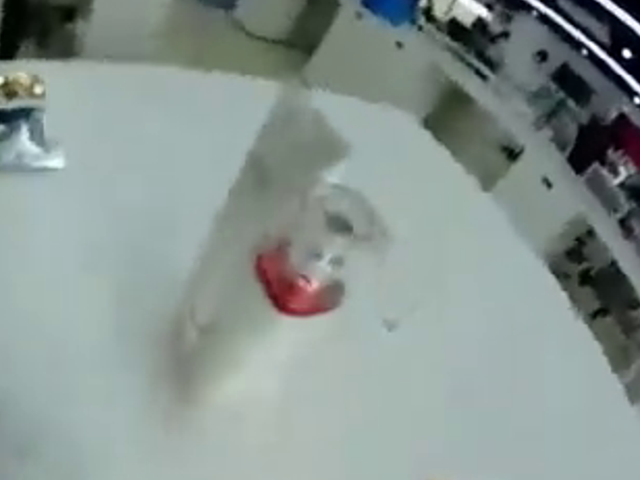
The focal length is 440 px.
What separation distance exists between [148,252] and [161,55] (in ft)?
8.05

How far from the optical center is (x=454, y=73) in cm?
238.3

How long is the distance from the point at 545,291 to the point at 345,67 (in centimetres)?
240.8

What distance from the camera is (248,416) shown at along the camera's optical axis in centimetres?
27.4

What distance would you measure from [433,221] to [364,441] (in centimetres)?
40.8

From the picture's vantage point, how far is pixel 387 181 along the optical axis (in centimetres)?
65.8

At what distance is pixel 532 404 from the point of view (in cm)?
47.1

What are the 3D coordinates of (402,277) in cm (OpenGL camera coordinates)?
(9.5, -4.0, -49.3)

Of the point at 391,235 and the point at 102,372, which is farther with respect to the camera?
the point at 391,235

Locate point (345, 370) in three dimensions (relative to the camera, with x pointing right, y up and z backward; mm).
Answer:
(24, -107, -350)

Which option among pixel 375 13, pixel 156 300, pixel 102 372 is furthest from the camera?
pixel 375 13

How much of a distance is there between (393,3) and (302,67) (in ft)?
3.24

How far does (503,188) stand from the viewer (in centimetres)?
211.7

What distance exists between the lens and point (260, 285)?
189 mm

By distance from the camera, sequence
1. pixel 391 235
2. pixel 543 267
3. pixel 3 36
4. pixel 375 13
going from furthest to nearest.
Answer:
1. pixel 375 13
2. pixel 543 267
3. pixel 3 36
4. pixel 391 235

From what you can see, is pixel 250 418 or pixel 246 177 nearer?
pixel 246 177

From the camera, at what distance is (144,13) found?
5.762 feet

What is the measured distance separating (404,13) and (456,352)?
9.490 feet

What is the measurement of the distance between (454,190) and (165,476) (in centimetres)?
72.0

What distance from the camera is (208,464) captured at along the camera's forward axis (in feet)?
0.77

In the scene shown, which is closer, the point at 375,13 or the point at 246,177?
the point at 246,177

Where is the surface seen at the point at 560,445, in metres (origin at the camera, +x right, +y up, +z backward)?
(0.323, -0.237, -0.449)

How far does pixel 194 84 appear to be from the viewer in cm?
59.1
